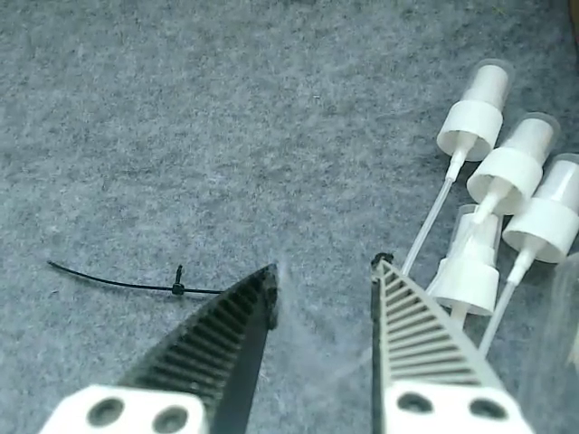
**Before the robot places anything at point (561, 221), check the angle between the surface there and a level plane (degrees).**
around 16 degrees

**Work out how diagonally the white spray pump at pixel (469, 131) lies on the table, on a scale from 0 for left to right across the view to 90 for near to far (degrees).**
around 62 degrees

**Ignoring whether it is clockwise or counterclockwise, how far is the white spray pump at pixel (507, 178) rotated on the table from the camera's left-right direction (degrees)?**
around 48 degrees

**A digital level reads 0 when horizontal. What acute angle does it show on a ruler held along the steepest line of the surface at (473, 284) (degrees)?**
around 11 degrees

